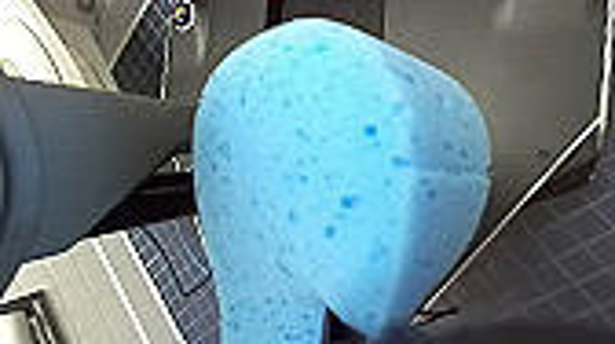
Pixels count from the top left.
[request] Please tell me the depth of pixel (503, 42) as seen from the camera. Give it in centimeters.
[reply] 35.5 centimeters
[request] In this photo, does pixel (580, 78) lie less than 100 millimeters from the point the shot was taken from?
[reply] no
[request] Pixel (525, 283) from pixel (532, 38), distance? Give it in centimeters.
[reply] 49.7 centimeters
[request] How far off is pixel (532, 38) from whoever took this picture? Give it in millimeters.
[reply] 342 millimeters
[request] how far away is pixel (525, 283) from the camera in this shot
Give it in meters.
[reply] 0.624 meters
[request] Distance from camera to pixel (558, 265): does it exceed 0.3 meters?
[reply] yes
